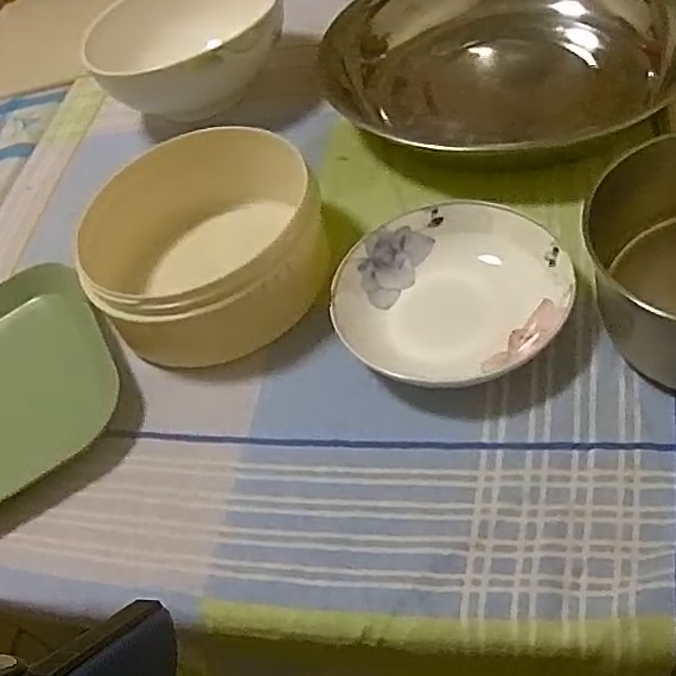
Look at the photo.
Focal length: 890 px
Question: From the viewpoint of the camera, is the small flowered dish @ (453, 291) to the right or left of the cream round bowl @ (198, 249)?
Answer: right

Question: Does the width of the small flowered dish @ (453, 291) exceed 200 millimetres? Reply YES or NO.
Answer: NO

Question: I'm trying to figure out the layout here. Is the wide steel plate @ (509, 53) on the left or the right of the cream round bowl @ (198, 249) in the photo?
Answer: right

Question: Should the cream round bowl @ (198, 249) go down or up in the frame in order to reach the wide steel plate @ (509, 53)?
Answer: up

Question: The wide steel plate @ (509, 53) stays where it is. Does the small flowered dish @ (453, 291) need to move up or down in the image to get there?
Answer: up

